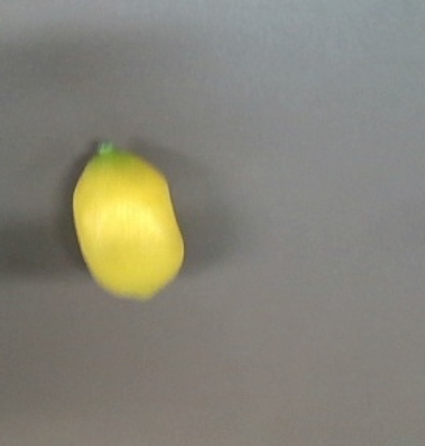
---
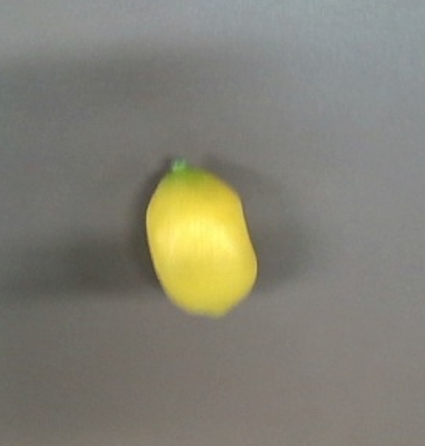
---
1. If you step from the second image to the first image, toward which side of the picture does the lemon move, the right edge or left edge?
left edge
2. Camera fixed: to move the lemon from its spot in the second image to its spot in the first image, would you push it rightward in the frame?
no
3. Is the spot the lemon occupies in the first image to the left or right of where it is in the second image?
left
